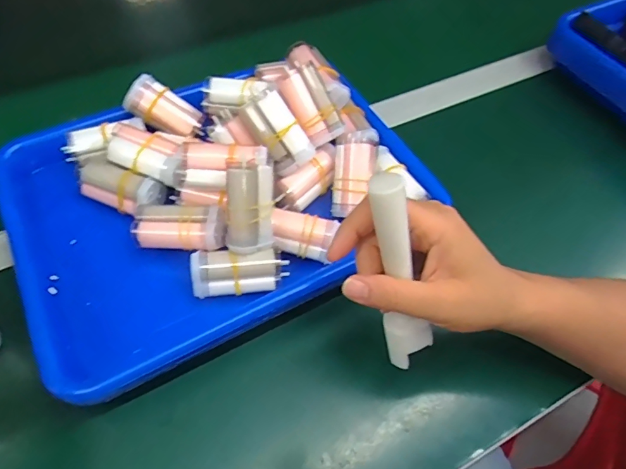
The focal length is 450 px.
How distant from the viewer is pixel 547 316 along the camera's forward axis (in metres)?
0.28

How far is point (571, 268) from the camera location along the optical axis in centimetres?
55.7

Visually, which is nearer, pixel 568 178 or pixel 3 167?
pixel 3 167

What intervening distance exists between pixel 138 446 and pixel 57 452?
6.0 cm

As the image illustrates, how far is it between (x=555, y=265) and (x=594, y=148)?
5.91 inches

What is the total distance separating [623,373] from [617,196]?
0.28m

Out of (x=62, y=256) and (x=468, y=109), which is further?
(x=468, y=109)

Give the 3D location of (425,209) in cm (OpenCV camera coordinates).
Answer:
(6.2, -1.4, 24.8)

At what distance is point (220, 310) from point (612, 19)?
607mm

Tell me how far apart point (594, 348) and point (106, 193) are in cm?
37.3

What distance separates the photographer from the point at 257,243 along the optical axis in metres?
0.33

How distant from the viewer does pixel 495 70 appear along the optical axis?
54.7 centimetres

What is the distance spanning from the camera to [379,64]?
1.18m

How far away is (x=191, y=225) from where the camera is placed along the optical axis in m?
0.34

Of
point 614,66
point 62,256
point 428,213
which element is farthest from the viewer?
point 614,66

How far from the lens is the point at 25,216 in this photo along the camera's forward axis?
35.6 centimetres

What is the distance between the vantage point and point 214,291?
33.1 centimetres

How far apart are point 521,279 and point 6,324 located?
0.38 meters

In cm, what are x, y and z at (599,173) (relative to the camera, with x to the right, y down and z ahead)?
(31.9, -6.8, 50.5)

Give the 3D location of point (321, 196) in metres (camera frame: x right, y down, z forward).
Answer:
(0.007, -0.034, 0.396)

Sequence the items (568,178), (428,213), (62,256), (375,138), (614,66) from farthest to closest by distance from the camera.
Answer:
(568,178), (614,66), (375,138), (62,256), (428,213)

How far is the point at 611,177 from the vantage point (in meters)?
0.50

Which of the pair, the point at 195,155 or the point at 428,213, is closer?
the point at 428,213
